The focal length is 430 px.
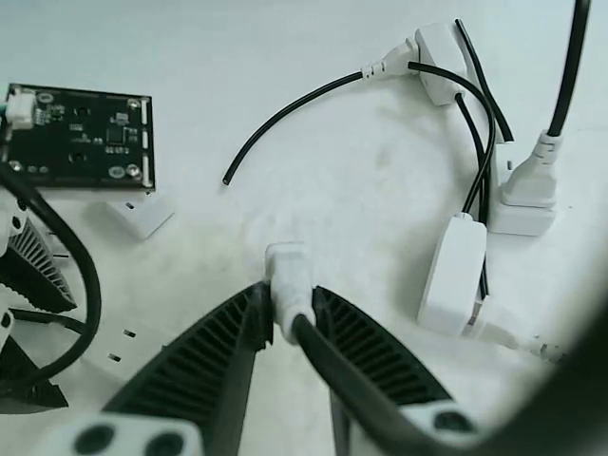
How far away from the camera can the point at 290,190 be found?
0.866ft

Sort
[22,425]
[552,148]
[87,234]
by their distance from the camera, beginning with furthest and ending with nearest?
[87,234] → [22,425] → [552,148]

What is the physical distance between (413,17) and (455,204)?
166mm

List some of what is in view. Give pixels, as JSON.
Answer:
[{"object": "bare circuit board", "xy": [81, 137]}]

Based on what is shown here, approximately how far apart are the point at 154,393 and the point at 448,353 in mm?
157

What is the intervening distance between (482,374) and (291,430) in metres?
0.090

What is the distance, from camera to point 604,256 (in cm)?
21.2

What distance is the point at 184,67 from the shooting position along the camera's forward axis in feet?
1.104

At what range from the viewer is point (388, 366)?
0.094 metres

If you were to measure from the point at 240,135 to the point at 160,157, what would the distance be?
0.057m

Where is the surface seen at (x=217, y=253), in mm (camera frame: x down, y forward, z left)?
(18, 252, 48)

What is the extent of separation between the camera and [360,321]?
0.368 feet

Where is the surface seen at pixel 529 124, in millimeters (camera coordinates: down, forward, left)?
(-58, 259, -138)

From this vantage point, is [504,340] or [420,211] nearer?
[504,340]

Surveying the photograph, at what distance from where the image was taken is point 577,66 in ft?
0.508

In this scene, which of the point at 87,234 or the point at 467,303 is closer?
the point at 467,303

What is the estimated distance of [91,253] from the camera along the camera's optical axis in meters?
0.269

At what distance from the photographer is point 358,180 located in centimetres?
26.0
